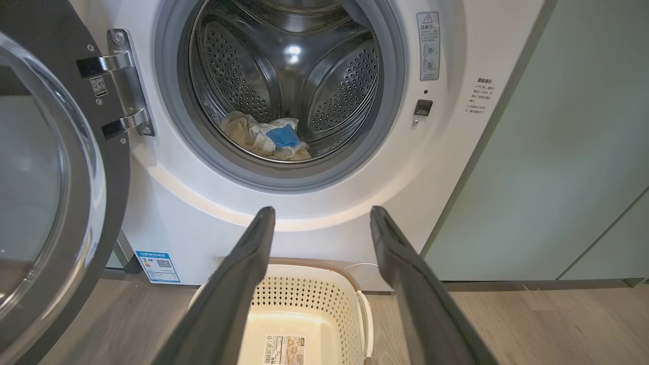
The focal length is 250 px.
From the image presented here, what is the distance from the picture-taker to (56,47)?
0.203m

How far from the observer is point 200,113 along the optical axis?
0.374 m

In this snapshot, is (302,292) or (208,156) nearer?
(208,156)

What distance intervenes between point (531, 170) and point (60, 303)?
0.613m

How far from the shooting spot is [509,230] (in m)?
0.482

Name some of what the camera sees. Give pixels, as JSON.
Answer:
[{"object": "steel drum", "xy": [324, 76]}]

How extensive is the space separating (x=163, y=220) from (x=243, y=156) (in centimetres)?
18.2

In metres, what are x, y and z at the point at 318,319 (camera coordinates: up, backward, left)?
(-0.319, -0.545, 0.012)

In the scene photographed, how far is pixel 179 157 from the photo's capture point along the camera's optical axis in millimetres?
378

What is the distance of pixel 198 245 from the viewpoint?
1.567 ft

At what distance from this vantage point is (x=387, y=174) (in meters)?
0.406

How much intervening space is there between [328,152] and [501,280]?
21.23 inches

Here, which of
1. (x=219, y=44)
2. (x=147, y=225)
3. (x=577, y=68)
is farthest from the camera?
(x=219, y=44)

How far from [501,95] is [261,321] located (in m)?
0.603

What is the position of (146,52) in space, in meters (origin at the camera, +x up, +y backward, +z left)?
(0.149, -0.288, 0.213)

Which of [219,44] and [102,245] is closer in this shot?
[102,245]

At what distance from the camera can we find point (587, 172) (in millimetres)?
406

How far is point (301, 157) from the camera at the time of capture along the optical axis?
530 mm
